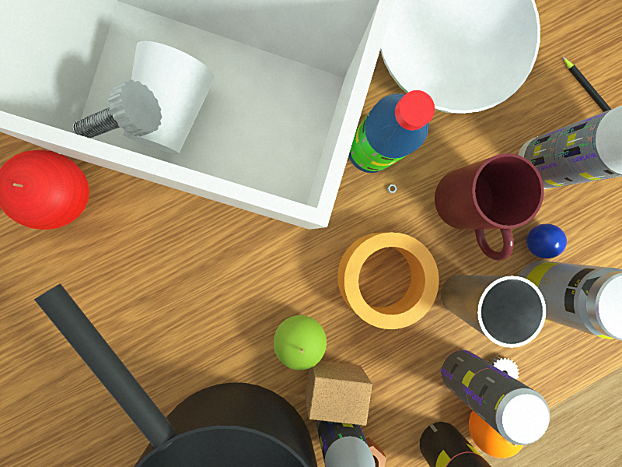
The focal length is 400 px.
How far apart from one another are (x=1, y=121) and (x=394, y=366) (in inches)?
18.08

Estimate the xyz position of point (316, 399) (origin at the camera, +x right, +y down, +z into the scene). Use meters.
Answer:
(0.006, 0.176, 0.429)

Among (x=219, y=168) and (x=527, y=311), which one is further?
(x=219, y=168)

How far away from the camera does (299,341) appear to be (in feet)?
1.43

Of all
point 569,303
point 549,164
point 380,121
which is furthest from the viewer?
point 549,164

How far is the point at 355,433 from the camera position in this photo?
42.3 cm

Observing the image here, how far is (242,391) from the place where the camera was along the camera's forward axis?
456mm

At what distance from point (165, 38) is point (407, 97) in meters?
0.31

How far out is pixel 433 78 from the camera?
500 mm

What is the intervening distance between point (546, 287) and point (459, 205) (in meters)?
0.14

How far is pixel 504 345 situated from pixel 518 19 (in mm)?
373

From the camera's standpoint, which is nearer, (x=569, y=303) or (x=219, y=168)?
(x=569, y=303)

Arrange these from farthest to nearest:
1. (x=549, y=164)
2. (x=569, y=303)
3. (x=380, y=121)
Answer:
(x=549, y=164) → (x=569, y=303) → (x=380, y=121)

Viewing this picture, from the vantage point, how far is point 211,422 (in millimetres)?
376

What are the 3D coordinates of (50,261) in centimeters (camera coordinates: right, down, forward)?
(-29.8, 3.3, 46.4)

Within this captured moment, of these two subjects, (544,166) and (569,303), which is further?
(544,166)

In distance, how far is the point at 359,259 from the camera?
44.7 cm

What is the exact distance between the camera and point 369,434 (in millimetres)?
497

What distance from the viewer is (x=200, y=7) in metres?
0.42

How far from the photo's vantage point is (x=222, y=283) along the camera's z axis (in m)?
0.48

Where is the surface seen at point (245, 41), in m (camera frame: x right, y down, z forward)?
(-0.077, -0.224, 0.474)

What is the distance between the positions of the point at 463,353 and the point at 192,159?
397 millimetres

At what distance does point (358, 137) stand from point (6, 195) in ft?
1.15
